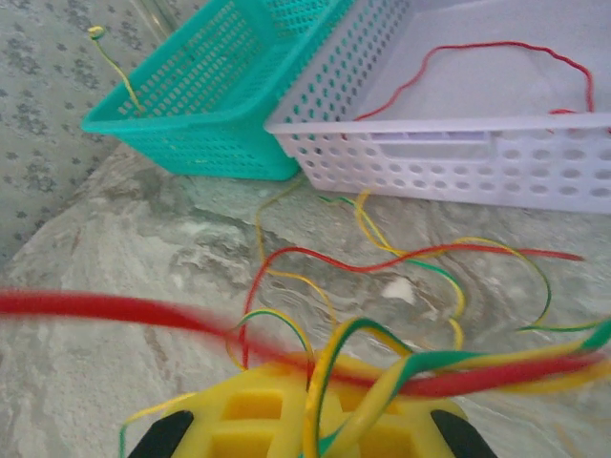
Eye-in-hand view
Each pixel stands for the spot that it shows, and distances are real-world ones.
The distance from pixel <467, 306> to pixel <398, 376> is 16.9 cm.
From the lens, pixel <463, 232> is about 25.4 cm away.
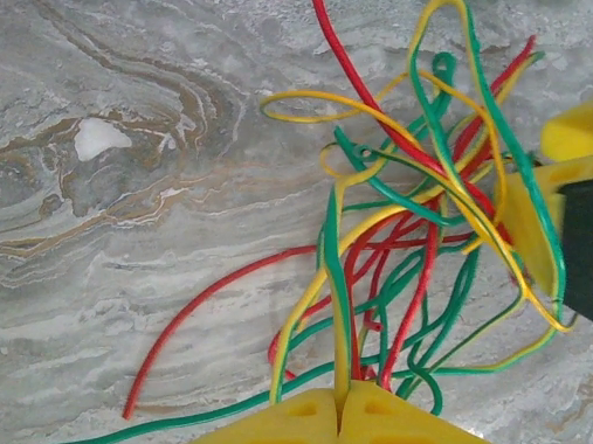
The distance from pixel <408, 182> to pixel <516, 363> is 10.2 cm.
From the lens, pixel <408, 182> is about 22.3 cm away.
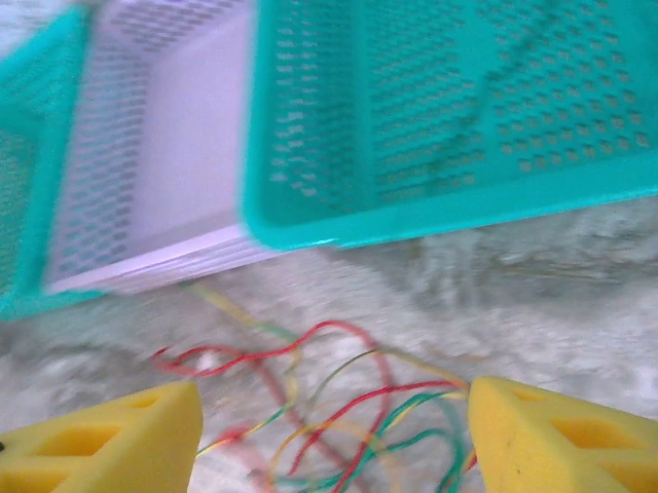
The distance from pixel <627, 387> to pixel <376, 311> is 14.6 cm.
From the lens, pixel <349, 236> is about 18.8 cm away.
